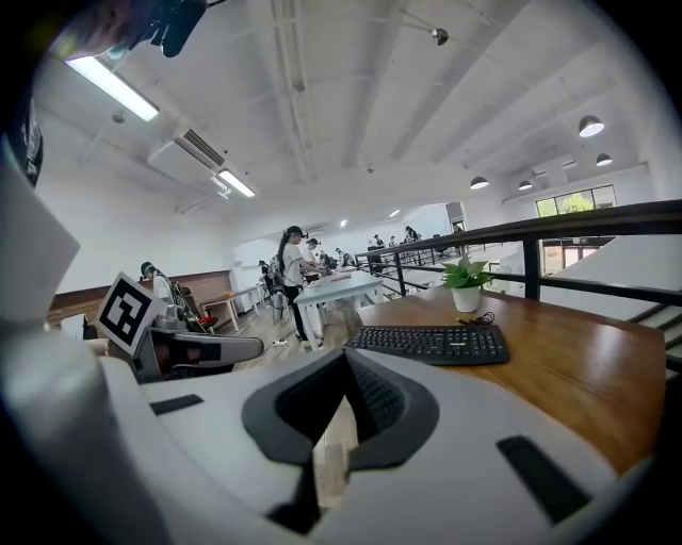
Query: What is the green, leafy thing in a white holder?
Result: A potted plant
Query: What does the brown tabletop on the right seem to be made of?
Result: It seems to be made of wood.
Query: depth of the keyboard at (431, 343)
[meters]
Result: 0.37 m.
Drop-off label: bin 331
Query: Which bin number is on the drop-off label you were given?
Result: Bin 331
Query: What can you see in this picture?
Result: A large white room with several people around tables, seen past a gripper, with a black keyboard and a potted plant on a brown table beside a dark railing.
